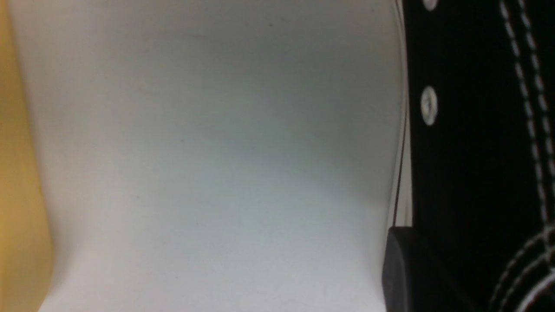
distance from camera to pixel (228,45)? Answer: 124 mm
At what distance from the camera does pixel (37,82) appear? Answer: 120 mm
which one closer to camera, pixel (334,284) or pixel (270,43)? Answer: pixel (270,43)
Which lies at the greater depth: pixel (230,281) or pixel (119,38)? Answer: pixel (230,281)
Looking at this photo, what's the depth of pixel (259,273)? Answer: 144 mm
